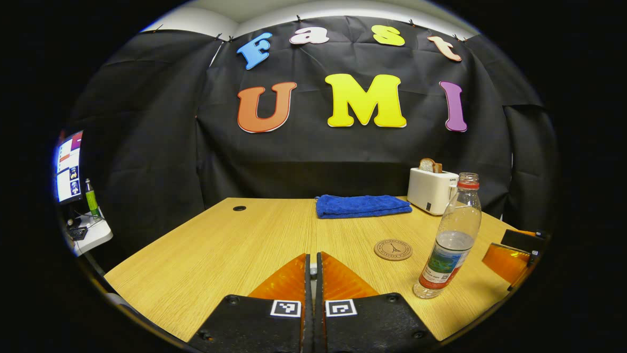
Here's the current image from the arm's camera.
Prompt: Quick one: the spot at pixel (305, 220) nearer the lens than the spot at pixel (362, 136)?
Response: yes

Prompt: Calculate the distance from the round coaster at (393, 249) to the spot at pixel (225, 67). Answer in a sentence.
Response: The distance from the round coaster at (393, 249) to the spot at pixel (225, 67) is 49.2 inches.

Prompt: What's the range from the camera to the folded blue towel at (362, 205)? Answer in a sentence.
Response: Seen from the camera, the folded blue towel at (362, 205) lies at a depth of 21.7 inches.

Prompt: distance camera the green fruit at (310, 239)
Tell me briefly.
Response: I can't see the green fruit here.

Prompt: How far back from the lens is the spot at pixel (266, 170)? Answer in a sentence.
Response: The spot at pixel (266, 170) has a depth from the camera of 29.3 inches.

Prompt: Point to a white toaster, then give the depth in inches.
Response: (430, 190), 18.1 inches

